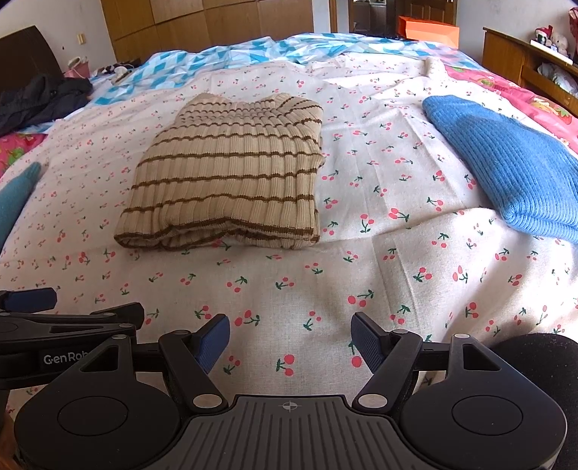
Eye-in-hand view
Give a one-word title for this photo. Laundry
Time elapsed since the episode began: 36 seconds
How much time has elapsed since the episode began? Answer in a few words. 36 seconds
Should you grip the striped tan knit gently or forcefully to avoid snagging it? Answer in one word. Gently
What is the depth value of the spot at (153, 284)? 0.205 metres
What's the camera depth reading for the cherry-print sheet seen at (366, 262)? 0.208 metres
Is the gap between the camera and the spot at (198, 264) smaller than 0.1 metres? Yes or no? No
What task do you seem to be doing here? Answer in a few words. Folding or sorting clothes
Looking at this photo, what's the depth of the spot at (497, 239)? 0.205 metres
